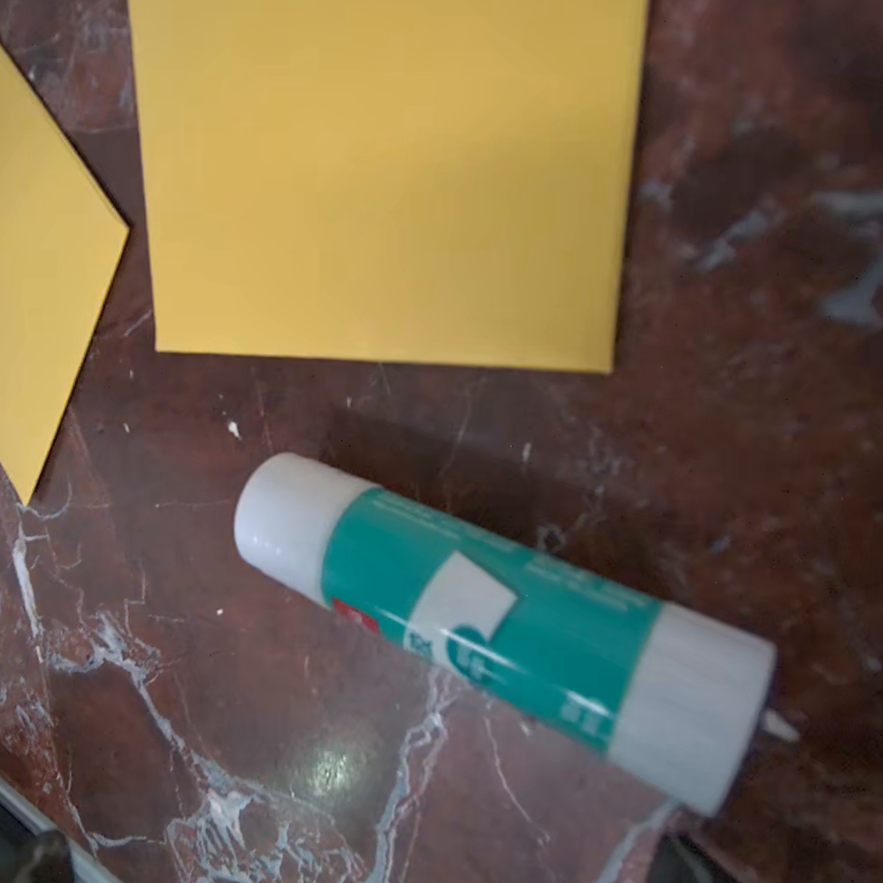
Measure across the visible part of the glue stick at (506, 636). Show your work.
Physical size ≈ 8.8 cm
Edge pixels: (232, 526), (755, 736)
Size in pixels = √((755 - 232)² + (736 - 526)²) = 564 px
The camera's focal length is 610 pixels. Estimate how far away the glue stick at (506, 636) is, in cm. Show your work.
Depth = focal length × physical size / size in pixels = 610 × 8.8 / 564 = 9.5 cm
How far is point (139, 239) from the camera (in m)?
0.153
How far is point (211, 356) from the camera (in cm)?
14.7
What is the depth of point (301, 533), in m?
0.109
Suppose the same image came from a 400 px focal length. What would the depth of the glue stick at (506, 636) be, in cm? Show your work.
Depth = focal length × physical size / size in pixels = 400 × 8.8 / 564 = 6.2 cm
